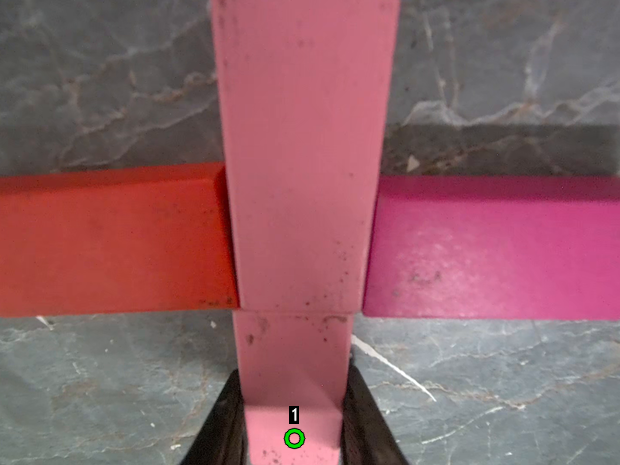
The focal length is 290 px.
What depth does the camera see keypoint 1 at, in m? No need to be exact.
That's 0.08 metres.
